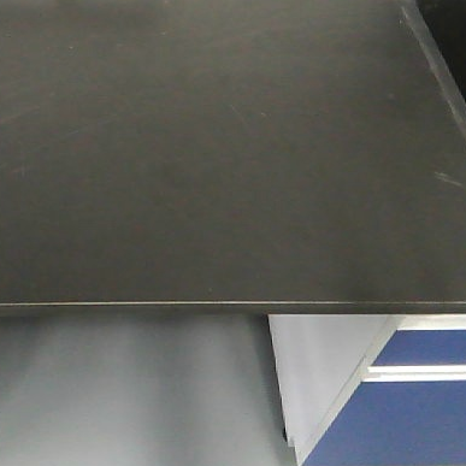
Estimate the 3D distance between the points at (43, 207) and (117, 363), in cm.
78.5
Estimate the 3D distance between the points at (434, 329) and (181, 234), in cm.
31.4
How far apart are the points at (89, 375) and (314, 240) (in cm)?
84.6
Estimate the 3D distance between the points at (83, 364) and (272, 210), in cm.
83.5
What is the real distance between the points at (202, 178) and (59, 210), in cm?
16.7
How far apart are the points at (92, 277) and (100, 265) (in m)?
0.019
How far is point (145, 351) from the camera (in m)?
1.368
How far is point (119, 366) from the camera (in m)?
1.342
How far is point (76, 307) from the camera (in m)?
0.581
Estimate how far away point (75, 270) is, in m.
0.602
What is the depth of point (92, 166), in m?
0.697
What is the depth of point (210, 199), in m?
0.661
